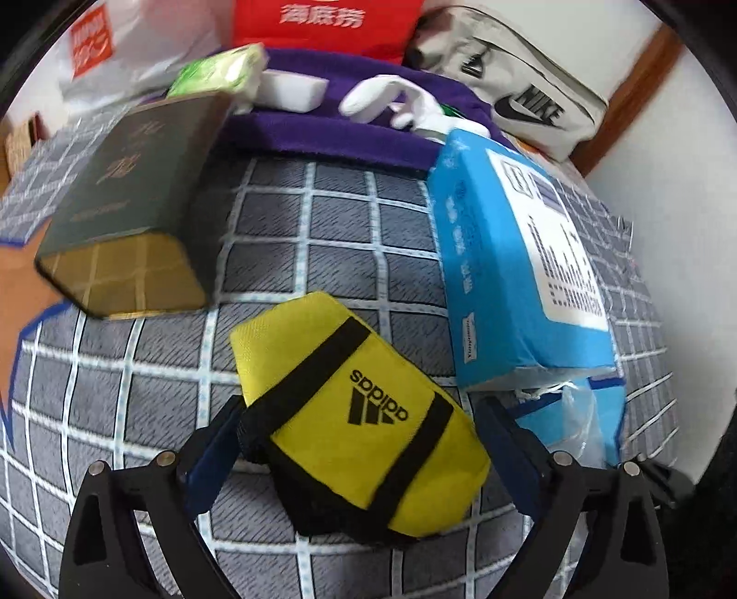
(1) Taking 2.9 inches as the threshold, is the grey checked cloth near 295,231 beyond it from the camera?
[1] No [2] Yes
Solution: [2]
(2) Depth reading at the blue tissue pack near 521,258?
[1] 2.9 inches [2] 4.3 inches [3] 6.3 inches [4] 2.0 inches
Solution: [2]
(3) Compare the depth of the purple towel near 323,125 and pixel 155,131. Which is farther?
[1] pixel 155,131 [2] the purple towel near 323,125
Solution: [2]
(4) Pick the nearer of the dark green tin near 134,203 and pixel 326,166.
[1] the dark green tin near 134,203 [2] pixel 326,166
Solution: [1]
(5) Please report the distance between the lens and pixel 270,196.
[1] 6.2 inches [2] 9.7 inches [3] 15.2 inches
Solution: [1]
(6) How far does pixel 483,329 lie from the point of view of this shot?
[1] 4.6 inches [2] 7.8 inches
Solution: [1]
(7) how far is it the blue tissue pack near 521,258 to the purple towel near 323,125
[1] 9.5 inches [2] 27.0 inches [3] 16.0 inches [4] 5.7 inches
Solution: [4]
